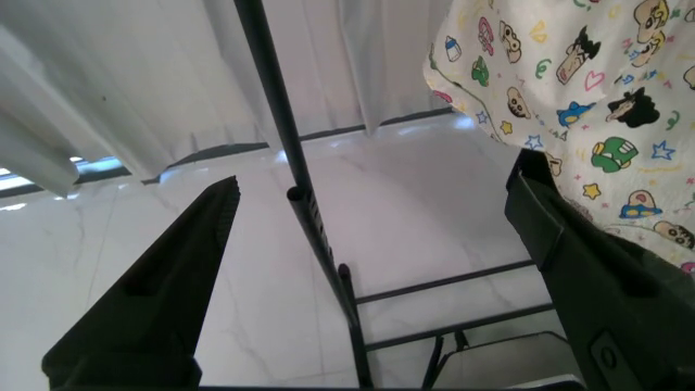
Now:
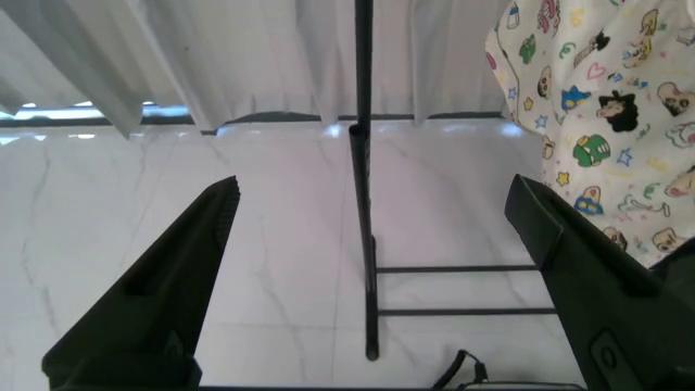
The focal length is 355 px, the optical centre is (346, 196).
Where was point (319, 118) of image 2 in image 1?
[267, 145]
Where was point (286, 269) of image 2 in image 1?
[259, 319]
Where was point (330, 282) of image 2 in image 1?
[309, 324]
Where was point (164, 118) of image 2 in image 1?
[98, 173]
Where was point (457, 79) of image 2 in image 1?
[403, 82]
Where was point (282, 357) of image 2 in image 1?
out of view
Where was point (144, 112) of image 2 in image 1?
[79, 169]
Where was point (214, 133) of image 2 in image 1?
[156, 180]
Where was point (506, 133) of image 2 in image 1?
[460, 127]
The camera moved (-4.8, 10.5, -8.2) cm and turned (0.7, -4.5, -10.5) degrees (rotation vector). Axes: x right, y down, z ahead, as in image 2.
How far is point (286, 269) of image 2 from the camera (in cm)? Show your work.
Same point in image 1: (259, 319)
Lens distortion: small
Corrected for the turn = (259, 319) rotated by (-0.7, 4.5, 10.5) degrees = (267, 306)
Disparity in y = 306 - 269 = 37 px
Pixels from centre = 306 - 196 = 110 px
Depth = (focal length · move down - pixels from centre · move ahead) / disparity = (355 · 10.5 - 110 · (-8.2)) / 37 = (3727.5 - (-902)) / 37 = 4629.5 / 37 = 125.1 cm
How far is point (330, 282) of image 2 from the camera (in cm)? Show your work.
Same point in image 1: (309, 324)
Lens distortion: small
Corrected for the turn = (309, 324) rotated by (-0.7, 4.5, 10.5) degrees = (314, 322)
Disparity in y = 322 - 282 = 40 px
Pixels from centre = 322 - 196 = 126 px
Depth = (focal length · move down - pixels from centre · move ahead) / disparity = (355 · 10.5 - 126 · (-8.2)) / 40 = (3727.5 - (-1033.2)) / 40 = 4760.7 / 40 = 119.0 cm
